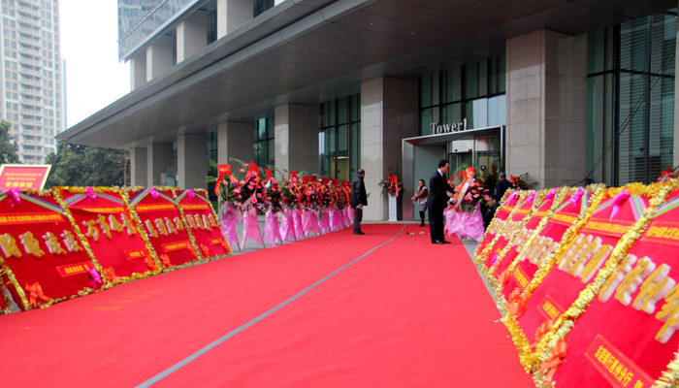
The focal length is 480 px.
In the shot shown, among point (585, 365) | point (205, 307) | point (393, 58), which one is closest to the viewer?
point (585, 365)

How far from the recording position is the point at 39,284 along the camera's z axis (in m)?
4.77

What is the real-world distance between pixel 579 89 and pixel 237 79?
1309cm

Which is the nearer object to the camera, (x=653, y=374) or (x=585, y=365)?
(x=653, y=374)

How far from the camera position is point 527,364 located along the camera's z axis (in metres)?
2.82

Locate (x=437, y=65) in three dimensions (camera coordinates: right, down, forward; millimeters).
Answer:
(3845, -5019, 18703)

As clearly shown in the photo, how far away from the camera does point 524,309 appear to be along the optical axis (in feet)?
11.9

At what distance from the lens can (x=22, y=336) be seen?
3.73 metres

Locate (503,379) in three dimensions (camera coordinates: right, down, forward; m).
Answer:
(0.93, 1.06, 2.72)

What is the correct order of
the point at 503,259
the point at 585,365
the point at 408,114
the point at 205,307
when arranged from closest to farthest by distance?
the point at 585,365 → the point at 205,307 → the point at 503,259 → the point at 408,114

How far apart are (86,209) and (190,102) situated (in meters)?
19.8

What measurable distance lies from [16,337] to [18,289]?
0.99 meters

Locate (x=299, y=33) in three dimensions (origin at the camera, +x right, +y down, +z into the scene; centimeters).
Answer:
(-125, -497, 1482)

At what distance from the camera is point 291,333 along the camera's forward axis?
3.70m

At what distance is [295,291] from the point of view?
210 inches

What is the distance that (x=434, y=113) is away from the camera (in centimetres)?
2061

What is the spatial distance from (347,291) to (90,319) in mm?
2530

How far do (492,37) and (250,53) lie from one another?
8.23 m

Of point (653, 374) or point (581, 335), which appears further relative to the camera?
point (581, 335)

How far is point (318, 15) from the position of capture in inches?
550

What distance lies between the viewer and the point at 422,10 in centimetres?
1298

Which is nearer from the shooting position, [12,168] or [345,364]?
[345,364]

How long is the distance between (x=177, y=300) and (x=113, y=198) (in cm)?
248
